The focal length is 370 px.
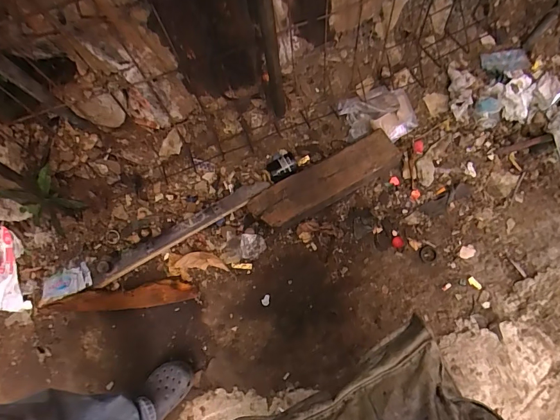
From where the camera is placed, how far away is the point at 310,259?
109.7cm

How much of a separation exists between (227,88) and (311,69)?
0.924 ft

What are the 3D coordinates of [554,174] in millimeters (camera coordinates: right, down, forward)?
(830, -108, 1131)

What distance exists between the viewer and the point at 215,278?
1087 mm

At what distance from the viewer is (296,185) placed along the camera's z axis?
1.070m

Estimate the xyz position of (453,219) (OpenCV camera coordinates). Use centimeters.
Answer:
(51.4, 2.8, 110.8)

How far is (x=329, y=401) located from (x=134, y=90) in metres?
0.777

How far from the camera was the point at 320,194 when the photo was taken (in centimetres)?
106.1

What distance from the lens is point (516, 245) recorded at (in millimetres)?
1074

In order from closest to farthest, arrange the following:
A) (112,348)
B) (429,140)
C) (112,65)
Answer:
(112,65) < (112,348) < (429,140)

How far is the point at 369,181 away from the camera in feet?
3.703

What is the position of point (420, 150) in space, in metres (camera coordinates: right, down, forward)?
(0.430, -0.181, 1.143)

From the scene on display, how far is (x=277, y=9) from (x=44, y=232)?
2.932 feet

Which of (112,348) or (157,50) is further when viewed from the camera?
(112,348)

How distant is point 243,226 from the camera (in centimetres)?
112.9

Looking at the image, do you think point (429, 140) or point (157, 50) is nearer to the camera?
point (157, 50)

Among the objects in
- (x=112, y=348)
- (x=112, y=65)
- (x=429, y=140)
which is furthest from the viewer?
(x=429, y=140)

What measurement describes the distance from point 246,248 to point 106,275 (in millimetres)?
385

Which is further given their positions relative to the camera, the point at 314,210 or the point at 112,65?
the point at 314,210

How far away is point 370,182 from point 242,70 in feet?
1.629

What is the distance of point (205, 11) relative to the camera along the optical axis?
70.0 centimetres

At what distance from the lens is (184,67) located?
863 millimetres

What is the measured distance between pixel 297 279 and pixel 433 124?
0.632 m
